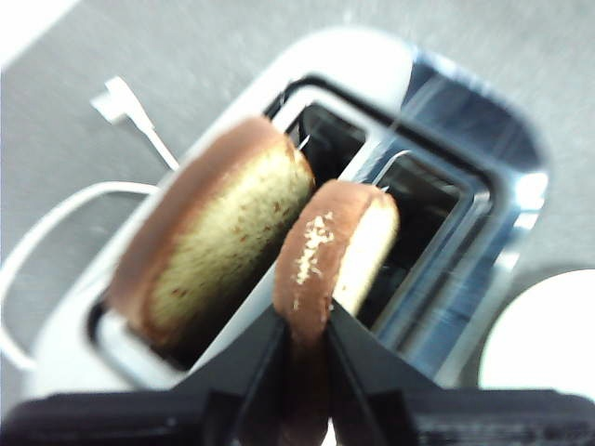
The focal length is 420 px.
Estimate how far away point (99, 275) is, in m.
0.208
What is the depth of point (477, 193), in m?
0.202
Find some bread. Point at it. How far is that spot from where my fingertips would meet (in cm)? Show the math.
Where the fingertips would meet: pixel (307, 324), depth ≈ 12.3 cm
Bread: pixel (339, 241), depth ≈ 10.8 cm
Forward = object depth − fingertip depth = 10.8 − 12.3 = -1.5 cm
Right of the fingertips ≈ 0.8 cm
Down from the fingertips ≈ -2.5 cm
Straight-line distance = √(forward² + right² + down²) = √((-1.5)² + 0.8² + (-2.5)²) = 3.0 cm
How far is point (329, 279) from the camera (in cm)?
10.5
